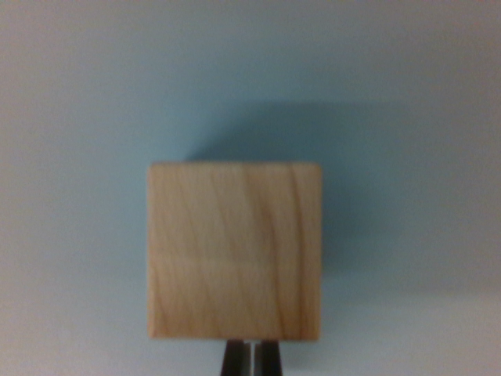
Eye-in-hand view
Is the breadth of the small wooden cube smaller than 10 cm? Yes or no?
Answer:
Yes
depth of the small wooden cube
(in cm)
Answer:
11.8
